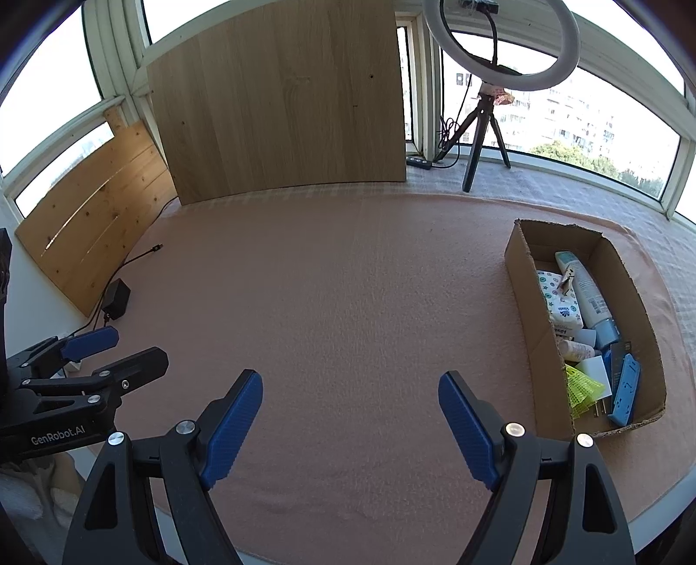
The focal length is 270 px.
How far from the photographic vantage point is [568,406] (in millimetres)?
144

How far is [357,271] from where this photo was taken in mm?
339

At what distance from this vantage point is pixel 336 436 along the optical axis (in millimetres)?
224

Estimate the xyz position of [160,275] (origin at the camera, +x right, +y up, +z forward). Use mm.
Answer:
(-349, 49, 405)

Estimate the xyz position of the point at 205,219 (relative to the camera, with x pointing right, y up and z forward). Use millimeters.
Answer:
(-304, 174, 490)

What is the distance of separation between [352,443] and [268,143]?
51.8 centimetres

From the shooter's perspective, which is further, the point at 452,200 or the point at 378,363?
the point at 452,200

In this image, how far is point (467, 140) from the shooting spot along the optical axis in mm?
502

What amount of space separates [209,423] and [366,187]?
47.1cm

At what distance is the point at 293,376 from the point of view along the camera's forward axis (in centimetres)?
26.6

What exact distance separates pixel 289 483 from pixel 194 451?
0.604 ft

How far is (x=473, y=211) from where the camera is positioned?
1.267 feet

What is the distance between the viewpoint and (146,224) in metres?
0.53

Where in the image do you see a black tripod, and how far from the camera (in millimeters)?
[484, 114], 353 millimeters

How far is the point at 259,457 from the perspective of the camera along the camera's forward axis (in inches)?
8.54

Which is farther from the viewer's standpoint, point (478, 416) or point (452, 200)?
point (452, 200)

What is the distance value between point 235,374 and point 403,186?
0.41 metres

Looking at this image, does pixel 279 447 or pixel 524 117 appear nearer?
pixel 279 447
